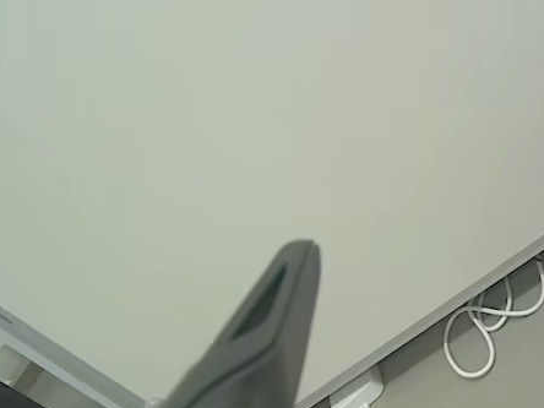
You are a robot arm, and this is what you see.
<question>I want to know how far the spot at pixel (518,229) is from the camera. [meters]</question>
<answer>0.766</answer>
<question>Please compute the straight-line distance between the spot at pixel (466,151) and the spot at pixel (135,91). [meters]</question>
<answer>0.398</answer>
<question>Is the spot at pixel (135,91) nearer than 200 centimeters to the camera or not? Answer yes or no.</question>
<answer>Yes</answer>
